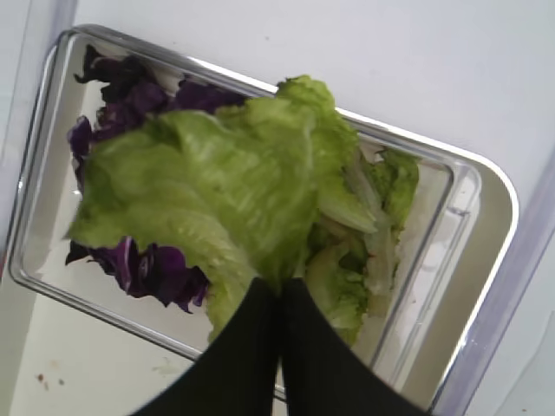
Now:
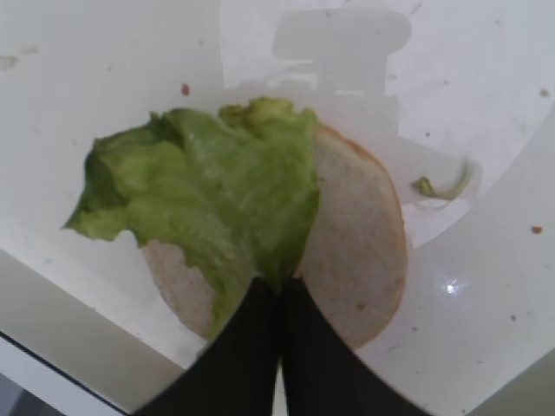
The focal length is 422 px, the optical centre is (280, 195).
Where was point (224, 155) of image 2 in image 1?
moved
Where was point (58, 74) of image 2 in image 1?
out of view
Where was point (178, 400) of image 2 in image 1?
on the gripper
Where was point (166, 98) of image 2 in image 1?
out of view
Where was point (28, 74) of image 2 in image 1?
out of view
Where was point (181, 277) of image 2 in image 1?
out of view
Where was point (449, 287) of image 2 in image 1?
out of view
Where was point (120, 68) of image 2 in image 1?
out of view
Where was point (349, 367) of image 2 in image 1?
on the gripper
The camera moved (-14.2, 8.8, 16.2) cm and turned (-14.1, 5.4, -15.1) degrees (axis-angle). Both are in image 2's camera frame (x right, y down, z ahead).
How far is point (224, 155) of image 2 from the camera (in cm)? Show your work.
Same point in image 1: it moved, so can't triangulate
Depth ≈ 11.4 cm
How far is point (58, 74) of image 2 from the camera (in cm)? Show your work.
Same point in image 1: out of view, so can't triangulate
Depth ≈ 14.3 cm
